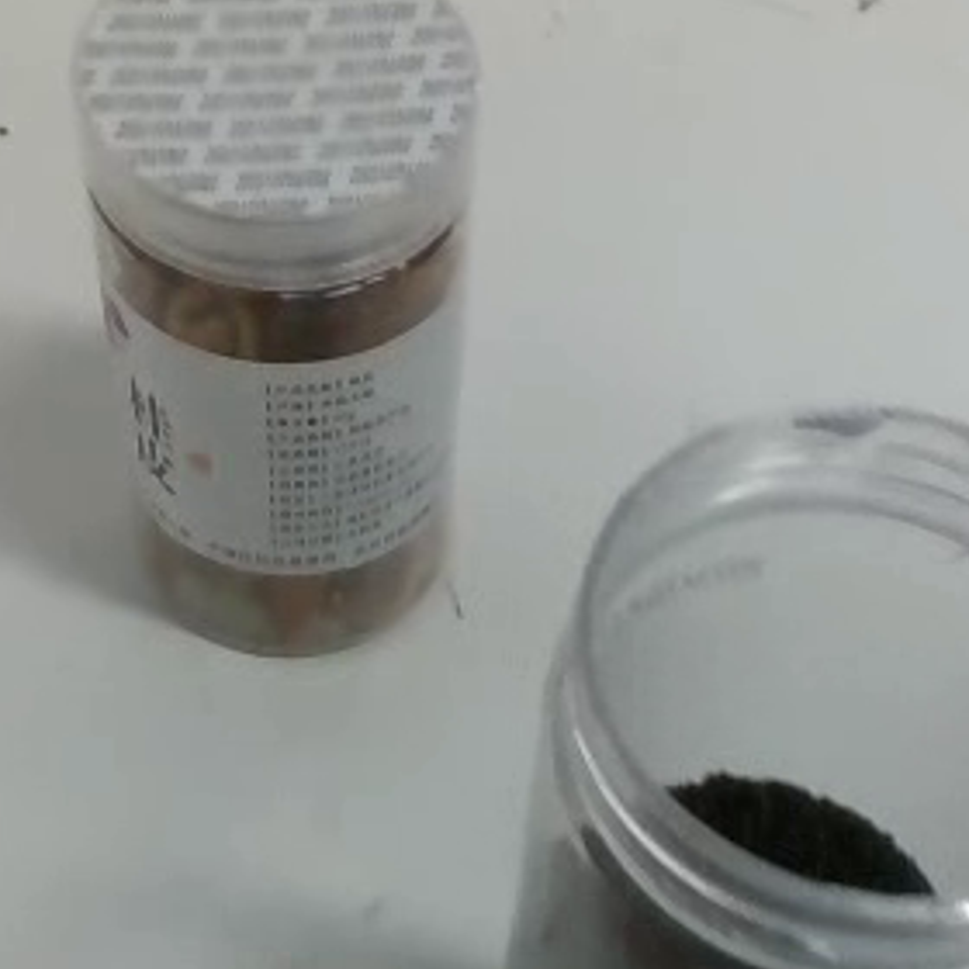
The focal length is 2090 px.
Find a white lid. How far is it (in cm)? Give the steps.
Position in the image: (275, 102)
Edge pixels: (81, 121), (472, 121)
Apparent size = 472 - 81 = 391 px
Real size: about 5.9 cm
Distance = focal length * real size / apparent size = 2090 * 5.9 / 391 = 31.5 cm
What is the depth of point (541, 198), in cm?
47.8
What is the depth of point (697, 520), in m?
0.221
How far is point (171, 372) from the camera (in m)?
0.346
